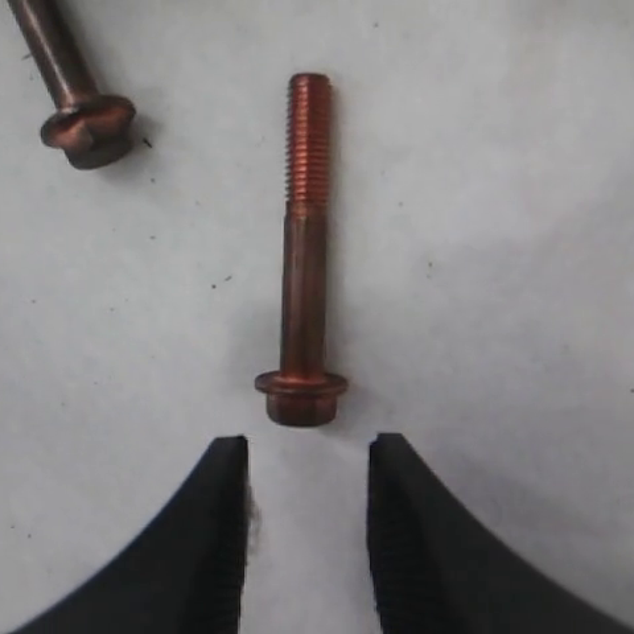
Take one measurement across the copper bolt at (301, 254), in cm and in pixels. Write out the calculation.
Real span ≈ 7.2 cm
Endpoints: (301, 74), (301, 425)
Span in the image = 425 − 74 = 351 px
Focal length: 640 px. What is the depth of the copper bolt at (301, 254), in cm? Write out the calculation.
Depth = focal length × real span / span in the image = 640 × 7.2 / 351 = 13.1 cm
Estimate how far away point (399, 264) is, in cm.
14.2
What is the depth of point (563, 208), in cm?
13.6
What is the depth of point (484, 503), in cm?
14.8
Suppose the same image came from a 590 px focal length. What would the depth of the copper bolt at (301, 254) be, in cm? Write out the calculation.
Depth = focal length × real span / span in the image = 590 × 7.2 / 351 = 12.1 cm
